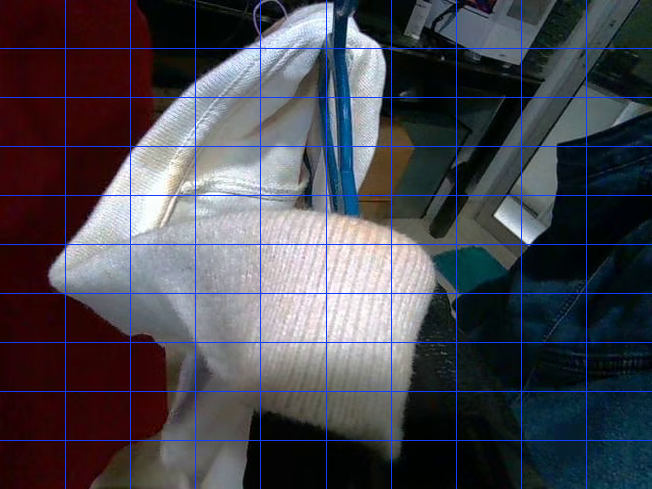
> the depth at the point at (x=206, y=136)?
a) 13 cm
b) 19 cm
a
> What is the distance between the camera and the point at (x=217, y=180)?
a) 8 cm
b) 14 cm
b
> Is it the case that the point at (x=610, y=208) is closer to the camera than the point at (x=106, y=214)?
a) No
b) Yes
a
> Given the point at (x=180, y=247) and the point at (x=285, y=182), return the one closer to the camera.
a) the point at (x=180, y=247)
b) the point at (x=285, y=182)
a
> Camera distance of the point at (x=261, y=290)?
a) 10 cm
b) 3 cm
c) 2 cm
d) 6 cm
d
